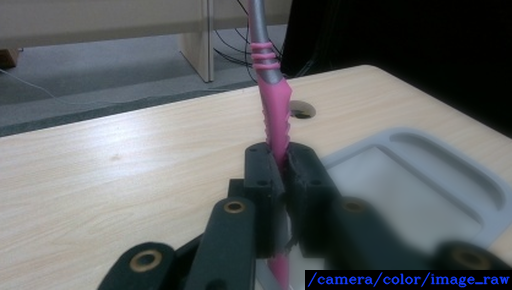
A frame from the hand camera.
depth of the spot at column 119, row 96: 148 cm.
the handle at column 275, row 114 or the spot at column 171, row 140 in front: The handle at column 275, row 114.
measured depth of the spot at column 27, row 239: 21 cm.
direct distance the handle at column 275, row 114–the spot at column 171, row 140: 25 cm.
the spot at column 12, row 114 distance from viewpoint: 128 cm.
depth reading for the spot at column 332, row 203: 7 cm.
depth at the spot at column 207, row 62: 162 cm.
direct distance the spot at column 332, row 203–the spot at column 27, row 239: 26 cm.
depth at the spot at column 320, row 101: 42 cm.
